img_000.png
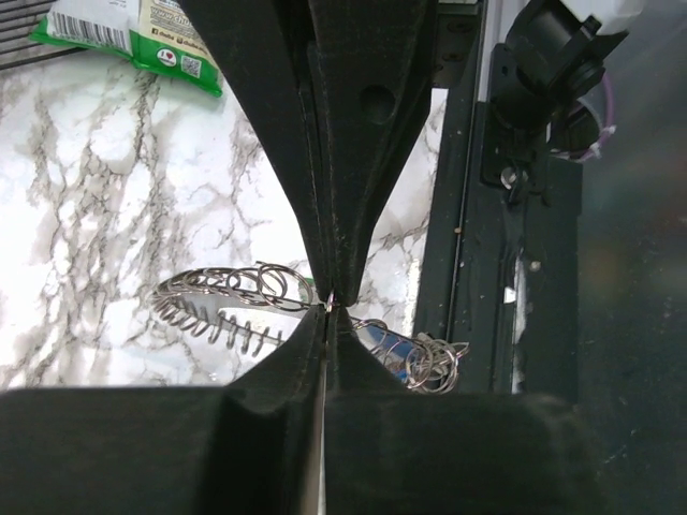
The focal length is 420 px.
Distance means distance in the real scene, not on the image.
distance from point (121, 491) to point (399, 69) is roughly eighty millimetres
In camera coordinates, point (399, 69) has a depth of eighty-two millimetres.
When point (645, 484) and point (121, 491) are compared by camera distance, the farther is point (645, 484).
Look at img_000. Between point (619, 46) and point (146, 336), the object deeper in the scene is point (619, 46).
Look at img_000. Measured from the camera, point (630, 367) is four hundred millimetres away.
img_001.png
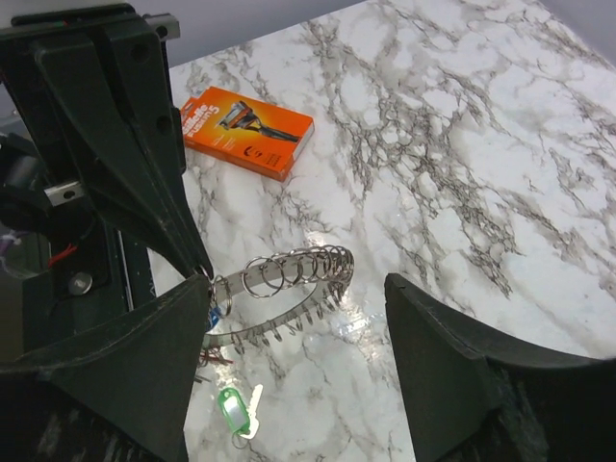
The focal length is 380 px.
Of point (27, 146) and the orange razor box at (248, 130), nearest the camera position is point (27, 146).
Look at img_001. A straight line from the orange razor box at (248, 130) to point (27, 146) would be two hundred fifty-seven millimetres long.
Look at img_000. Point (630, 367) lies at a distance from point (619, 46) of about four hundred eleven millimetres.
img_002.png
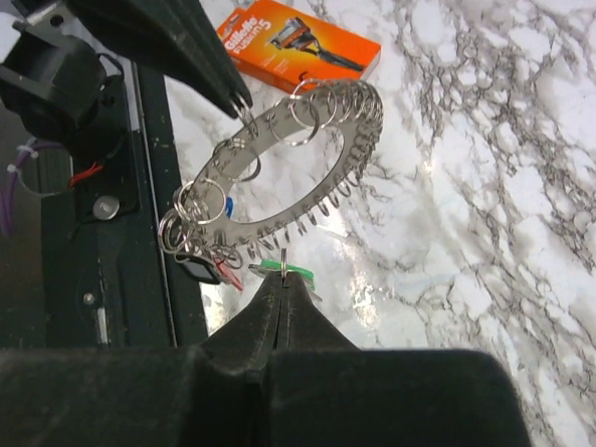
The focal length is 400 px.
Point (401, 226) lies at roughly four hundred eleven millimetres from the camera.
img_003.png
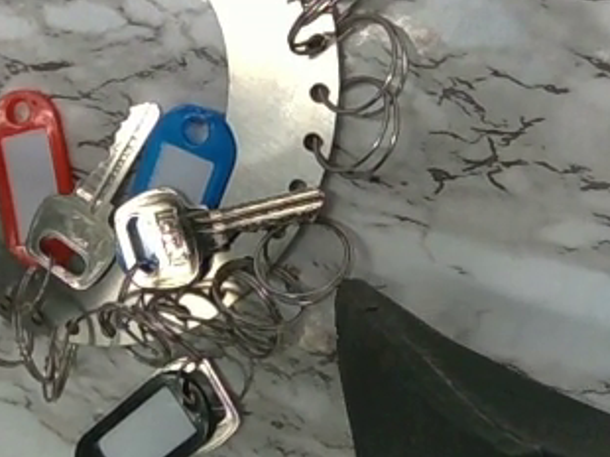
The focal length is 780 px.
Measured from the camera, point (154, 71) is one hundred ninety-three millimetres away.
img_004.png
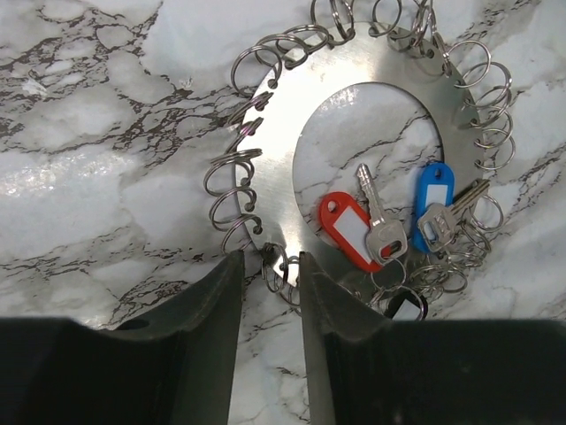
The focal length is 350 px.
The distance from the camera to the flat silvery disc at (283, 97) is one hundred fifty-seven millimetres.
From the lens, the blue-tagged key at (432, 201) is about one hundred eighty-five millimetres away.
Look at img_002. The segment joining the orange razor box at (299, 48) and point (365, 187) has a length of one hundred ninety-four millimetres.
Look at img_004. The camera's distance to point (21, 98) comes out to one hundred twenty-eight millimetres.
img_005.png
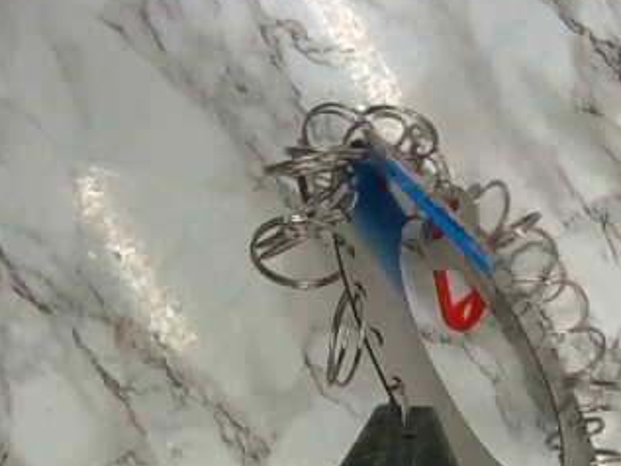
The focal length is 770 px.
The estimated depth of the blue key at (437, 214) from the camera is two hundred seventy-five millimetres.
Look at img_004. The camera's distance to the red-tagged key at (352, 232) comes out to one hundred seventy-six millimetres.
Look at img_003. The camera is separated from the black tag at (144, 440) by two hundred six millimetres.
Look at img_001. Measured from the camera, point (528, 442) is fifty-seven millimetres away.
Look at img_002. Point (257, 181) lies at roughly four hundred forty-four millimetres from the camera.
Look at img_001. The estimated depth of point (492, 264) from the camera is four hundred thirty-three millimetres.
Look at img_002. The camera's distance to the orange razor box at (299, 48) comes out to four hundred eighty millimetres.
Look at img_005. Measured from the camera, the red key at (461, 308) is two hundred eighty-five millimetres away.
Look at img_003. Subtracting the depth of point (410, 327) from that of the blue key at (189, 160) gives seventy-one millimetres.
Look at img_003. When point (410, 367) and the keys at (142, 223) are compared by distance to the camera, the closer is point (410, 367).
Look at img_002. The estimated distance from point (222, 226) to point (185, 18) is one hundred eight millimetres.
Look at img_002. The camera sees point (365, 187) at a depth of four hundred thirty-one millimetres.
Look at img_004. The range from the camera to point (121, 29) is one hundred thirty-four millimetres.
